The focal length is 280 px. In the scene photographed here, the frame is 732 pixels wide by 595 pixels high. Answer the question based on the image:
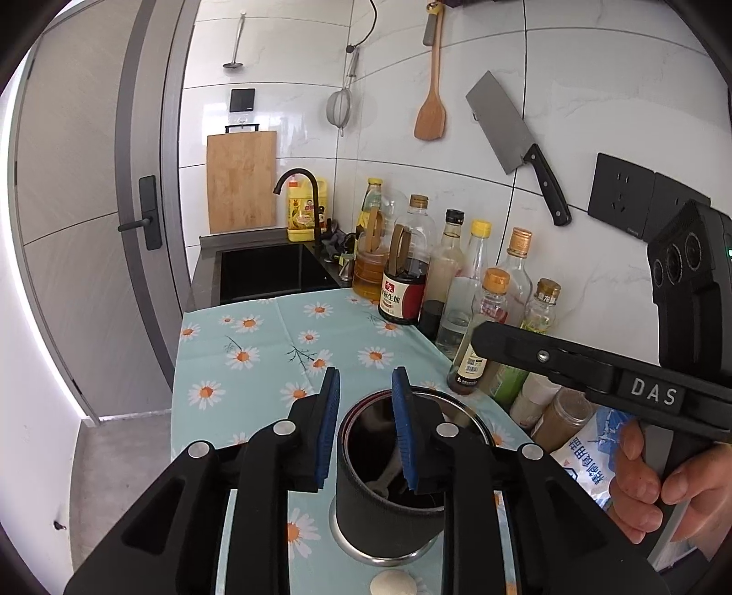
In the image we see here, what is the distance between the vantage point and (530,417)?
0.330 m

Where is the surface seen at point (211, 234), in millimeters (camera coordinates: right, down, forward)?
(-569, -260, 896)

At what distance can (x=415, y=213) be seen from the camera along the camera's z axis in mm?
504

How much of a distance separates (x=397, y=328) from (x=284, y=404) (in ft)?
0.919

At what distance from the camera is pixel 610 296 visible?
265 millimetres

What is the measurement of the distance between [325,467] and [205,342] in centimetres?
48.6

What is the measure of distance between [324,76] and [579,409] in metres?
1.183

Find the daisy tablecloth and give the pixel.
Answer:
(256,348)

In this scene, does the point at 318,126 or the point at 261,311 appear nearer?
the point at 261,311

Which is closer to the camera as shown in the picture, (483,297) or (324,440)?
(324,440)

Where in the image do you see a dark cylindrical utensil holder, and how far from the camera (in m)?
(389, 508), 0.123 m

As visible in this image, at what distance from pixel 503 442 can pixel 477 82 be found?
57.7 cm

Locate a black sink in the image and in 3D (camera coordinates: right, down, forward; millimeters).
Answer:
(270,270), at (-353, -128, 983)

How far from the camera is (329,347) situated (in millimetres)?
494

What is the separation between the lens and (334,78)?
0.795 m

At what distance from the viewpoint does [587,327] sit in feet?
0.989

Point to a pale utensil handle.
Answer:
[384, 478]

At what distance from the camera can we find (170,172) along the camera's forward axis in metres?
0.730

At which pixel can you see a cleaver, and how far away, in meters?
(517, 142), 0.329 meters

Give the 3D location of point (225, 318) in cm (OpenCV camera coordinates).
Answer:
(-29.5, 2.5, 53.6)

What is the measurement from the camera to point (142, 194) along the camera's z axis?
70.6 centimetres

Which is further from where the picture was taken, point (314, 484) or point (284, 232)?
point (284, 232)
